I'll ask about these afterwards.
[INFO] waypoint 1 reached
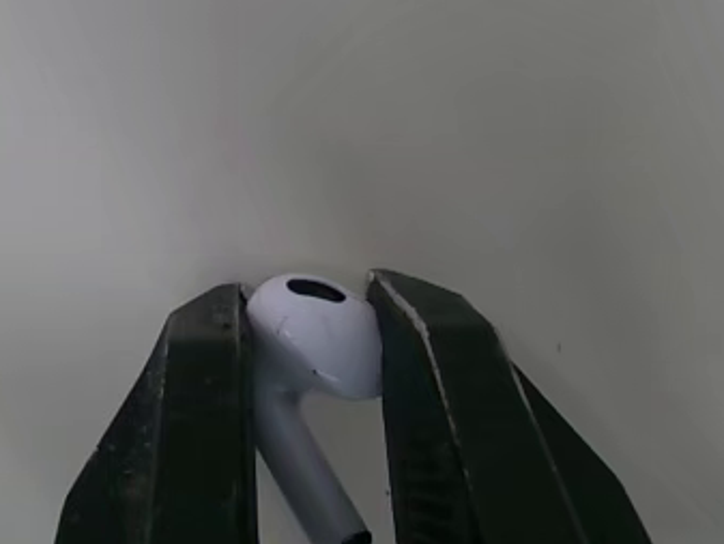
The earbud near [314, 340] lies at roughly 9.1 centimeters from the camera.
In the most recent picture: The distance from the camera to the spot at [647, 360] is 10.7 centimeters.
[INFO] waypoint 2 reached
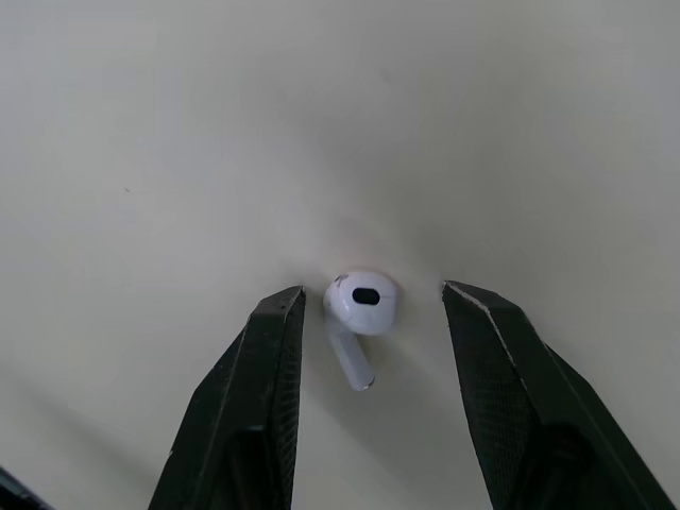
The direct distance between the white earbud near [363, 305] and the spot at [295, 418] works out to 3.1 centimeters.
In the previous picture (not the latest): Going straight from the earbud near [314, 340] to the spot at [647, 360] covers 4.3 centimeters.
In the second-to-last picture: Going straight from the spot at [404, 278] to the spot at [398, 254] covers 1.1 centimeters.
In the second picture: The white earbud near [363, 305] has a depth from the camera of 10.0 centimeters.
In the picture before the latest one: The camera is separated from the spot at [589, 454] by 7.3 centimeters.
